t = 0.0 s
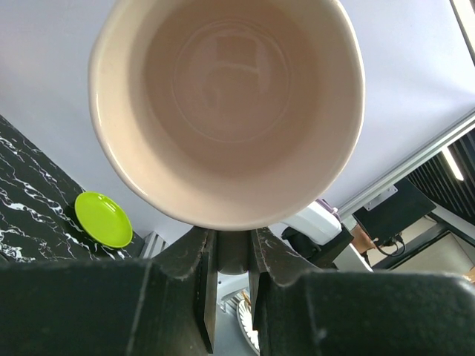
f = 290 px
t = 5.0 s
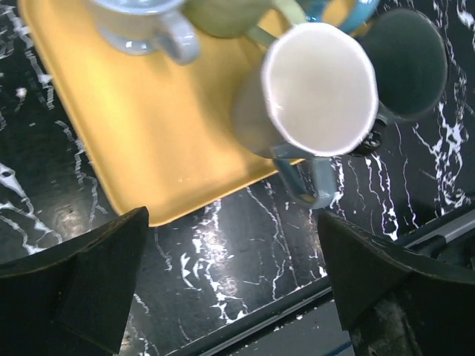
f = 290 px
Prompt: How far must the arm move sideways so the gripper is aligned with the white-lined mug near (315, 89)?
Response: 5.0 cm to the right.

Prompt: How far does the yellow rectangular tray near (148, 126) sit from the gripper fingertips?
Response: 14.7 cm.

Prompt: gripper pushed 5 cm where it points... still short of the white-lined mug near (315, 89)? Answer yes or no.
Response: Yes.

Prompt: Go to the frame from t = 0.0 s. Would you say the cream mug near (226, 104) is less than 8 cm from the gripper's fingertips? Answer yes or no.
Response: Yes.

